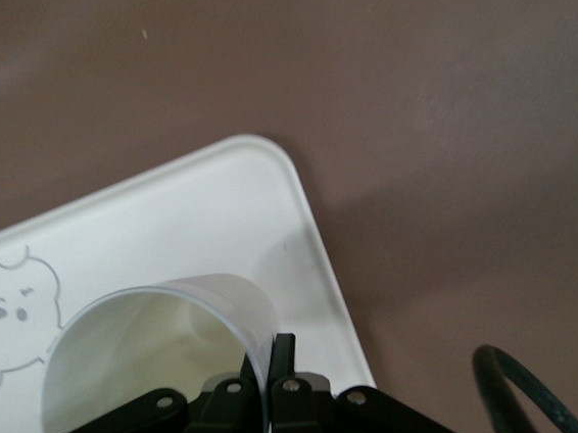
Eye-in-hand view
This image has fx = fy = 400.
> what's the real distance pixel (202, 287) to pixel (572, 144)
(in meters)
0.228 meters
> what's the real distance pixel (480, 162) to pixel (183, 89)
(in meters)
0.194 meters
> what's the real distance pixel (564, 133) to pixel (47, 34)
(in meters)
0.339 meters
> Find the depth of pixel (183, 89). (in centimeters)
25.8 centimeters
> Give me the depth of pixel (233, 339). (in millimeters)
209 millimeters
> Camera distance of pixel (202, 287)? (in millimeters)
171 millimeters
